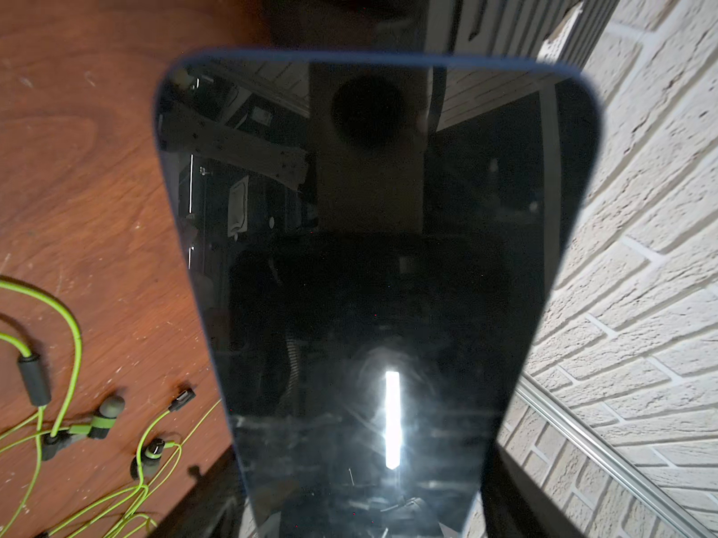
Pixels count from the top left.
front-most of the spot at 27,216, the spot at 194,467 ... The spot at 27,216.
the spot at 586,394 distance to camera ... 20.9 inches.
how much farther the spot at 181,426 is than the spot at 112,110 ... 6.5 inches.
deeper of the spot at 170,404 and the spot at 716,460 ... The spot at 716,460.
